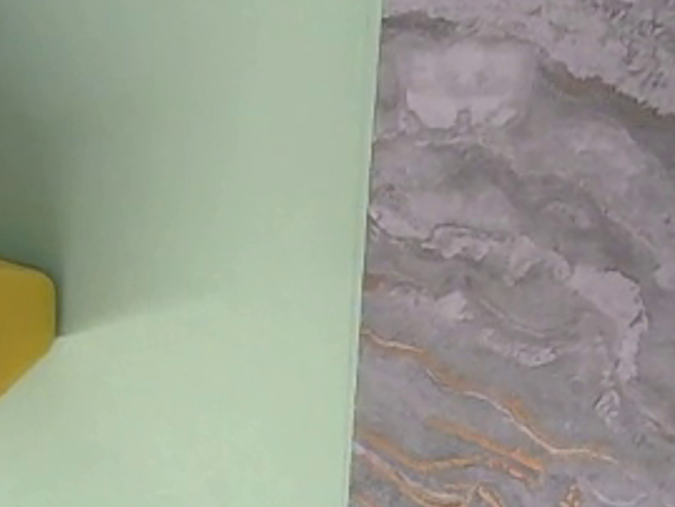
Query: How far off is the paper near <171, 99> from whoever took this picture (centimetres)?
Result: 20.2
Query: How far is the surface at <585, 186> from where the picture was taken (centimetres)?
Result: 15.3
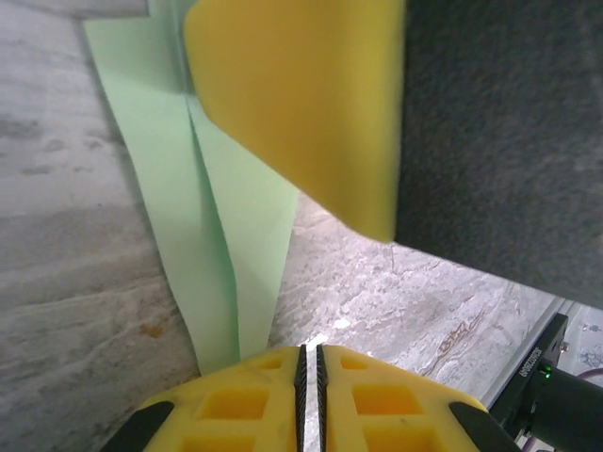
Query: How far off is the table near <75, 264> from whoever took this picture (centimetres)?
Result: 5.9
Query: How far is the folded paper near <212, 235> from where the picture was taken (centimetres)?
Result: 7.4
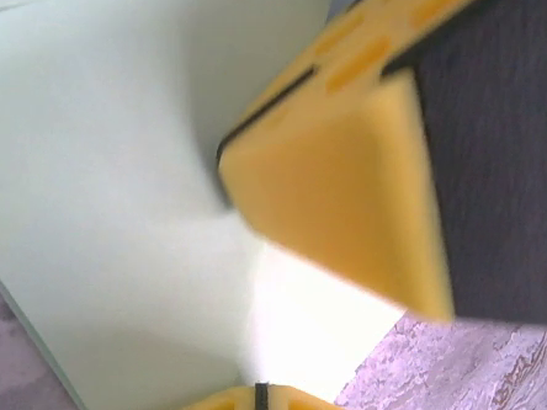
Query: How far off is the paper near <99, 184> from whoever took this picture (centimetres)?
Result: 7.2
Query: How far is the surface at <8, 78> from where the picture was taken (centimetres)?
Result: 6.3
